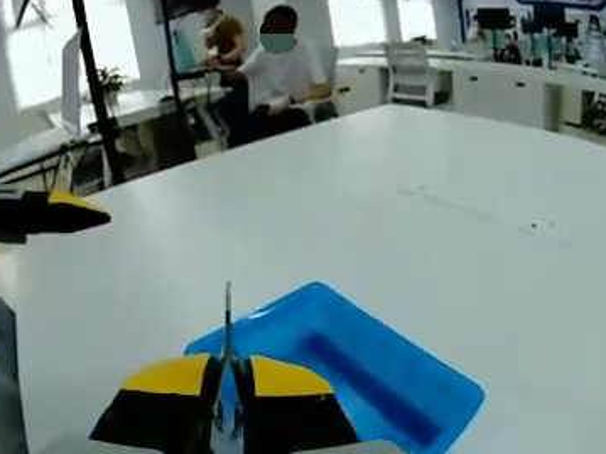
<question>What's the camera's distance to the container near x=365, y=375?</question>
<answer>256 mm.</answer>
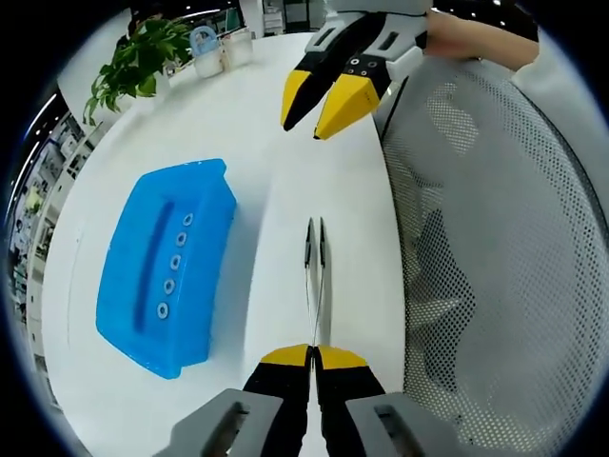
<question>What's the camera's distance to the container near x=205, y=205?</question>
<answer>126 mm.</answer>
